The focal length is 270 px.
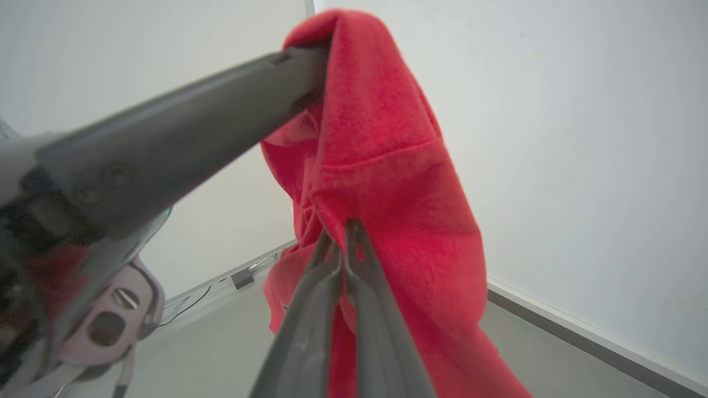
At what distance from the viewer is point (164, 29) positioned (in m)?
0.603

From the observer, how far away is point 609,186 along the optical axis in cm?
41.5

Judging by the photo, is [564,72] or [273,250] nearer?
[564,72]

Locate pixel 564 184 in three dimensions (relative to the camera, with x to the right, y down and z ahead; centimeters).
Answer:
(37.0, -6.2, 46.5)

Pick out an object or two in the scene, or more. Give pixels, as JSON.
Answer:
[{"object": "fabric", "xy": [387, 166]}]

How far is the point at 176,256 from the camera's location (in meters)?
0.710

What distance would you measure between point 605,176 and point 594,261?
0.160 metres

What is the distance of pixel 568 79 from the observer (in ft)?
1.336

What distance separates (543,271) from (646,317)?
0.171 meters

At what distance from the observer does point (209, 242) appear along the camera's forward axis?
74.5cm

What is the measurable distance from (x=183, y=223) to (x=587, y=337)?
37.99 inches

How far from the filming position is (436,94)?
598 millimetres

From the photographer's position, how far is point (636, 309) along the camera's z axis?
44.2 centimetres

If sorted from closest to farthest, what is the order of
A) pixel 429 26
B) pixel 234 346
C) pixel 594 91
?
1. pixel 594 91
2. pixel 429 26
3. pixel 234 346

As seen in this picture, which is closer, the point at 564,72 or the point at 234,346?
the point at 564,72

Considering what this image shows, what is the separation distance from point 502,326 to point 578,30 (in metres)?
0.618

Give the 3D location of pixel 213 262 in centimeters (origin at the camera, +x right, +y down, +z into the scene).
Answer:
(-41.0, 12.6, 76.9)

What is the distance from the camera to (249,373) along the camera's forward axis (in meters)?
0.646
